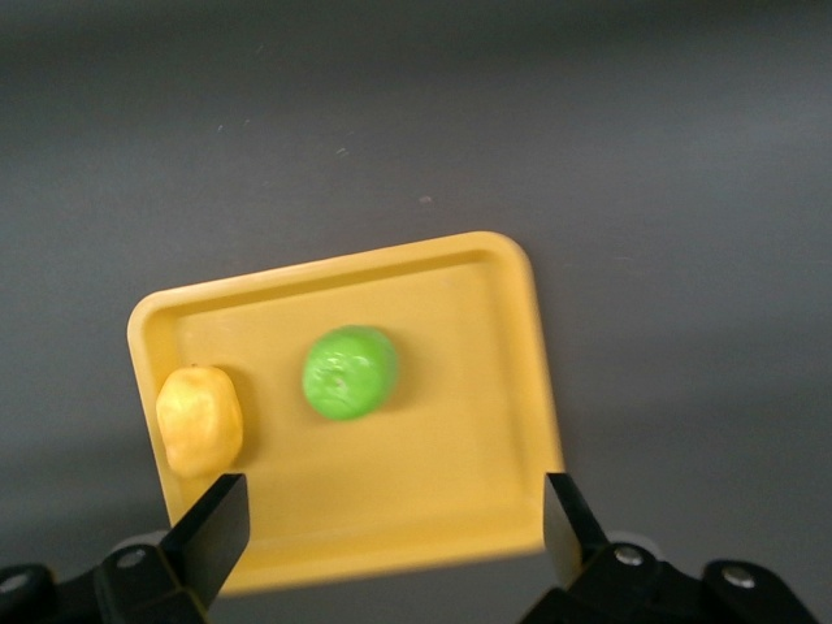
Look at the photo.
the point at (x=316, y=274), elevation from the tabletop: 2.7 cm
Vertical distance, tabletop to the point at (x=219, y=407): 5.2 cm
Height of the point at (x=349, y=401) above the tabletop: 7.6 cm
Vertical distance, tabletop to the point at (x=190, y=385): 5.6 cm
